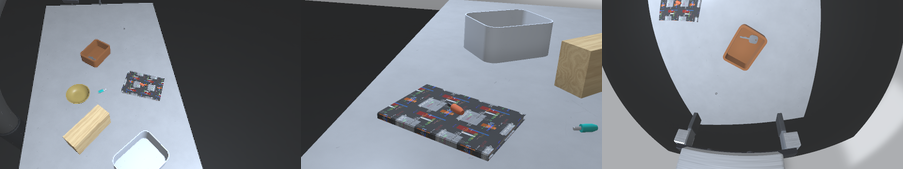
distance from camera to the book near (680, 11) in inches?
The book near (680, 11) sits about 10.2 in away.
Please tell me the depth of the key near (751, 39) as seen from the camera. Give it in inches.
Roughly 13.2 in.
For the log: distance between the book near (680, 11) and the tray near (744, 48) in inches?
The distance is about 10.4 in.
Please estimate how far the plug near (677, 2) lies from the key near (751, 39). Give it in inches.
It's about 11.3 in.
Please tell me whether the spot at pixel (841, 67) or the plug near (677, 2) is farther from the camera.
Farther: the spot at pixel (841, 67)
